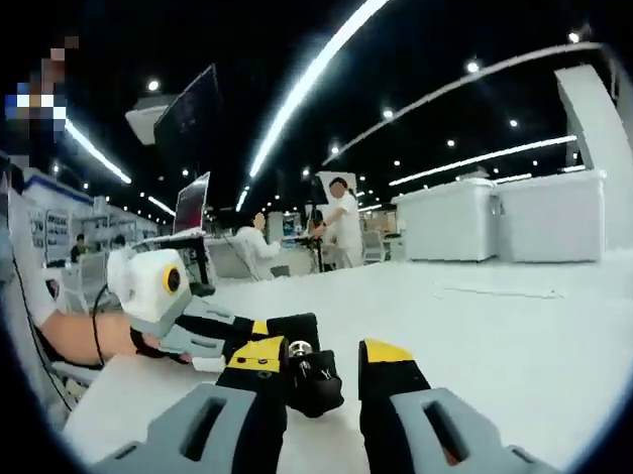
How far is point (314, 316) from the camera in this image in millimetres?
202

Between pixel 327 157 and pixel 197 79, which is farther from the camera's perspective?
pixel 327 157

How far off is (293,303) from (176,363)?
273mm

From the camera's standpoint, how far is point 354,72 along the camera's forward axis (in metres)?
2.176

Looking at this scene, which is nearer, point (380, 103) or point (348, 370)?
point (348, 370)

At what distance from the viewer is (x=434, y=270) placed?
0.578 m

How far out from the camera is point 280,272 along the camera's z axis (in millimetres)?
1991

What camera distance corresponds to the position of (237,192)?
5.143 meters

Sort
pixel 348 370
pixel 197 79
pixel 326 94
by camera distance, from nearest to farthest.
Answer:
pixel 348 370
pixel 197 79
pixel 326 94

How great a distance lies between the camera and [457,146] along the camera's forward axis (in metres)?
3.615

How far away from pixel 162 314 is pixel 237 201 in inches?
214.83

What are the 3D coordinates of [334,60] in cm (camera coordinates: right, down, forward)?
(19.5, -221.8, 198.4)

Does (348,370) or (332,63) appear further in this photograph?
(332,63)

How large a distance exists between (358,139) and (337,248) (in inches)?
104.66

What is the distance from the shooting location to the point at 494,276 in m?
0.364

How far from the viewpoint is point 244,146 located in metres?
3.812

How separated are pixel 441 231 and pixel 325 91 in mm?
2904

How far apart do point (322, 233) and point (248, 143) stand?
2776mm

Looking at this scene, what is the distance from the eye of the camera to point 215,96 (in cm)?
62.0

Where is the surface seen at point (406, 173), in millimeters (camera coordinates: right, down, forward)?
(2331, -1656, 5061)

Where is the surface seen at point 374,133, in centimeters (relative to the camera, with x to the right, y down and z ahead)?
(112.3, -206.0, 378.1)

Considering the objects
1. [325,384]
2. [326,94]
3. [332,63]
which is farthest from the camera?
[326,94]

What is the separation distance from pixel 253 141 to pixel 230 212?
2108mm
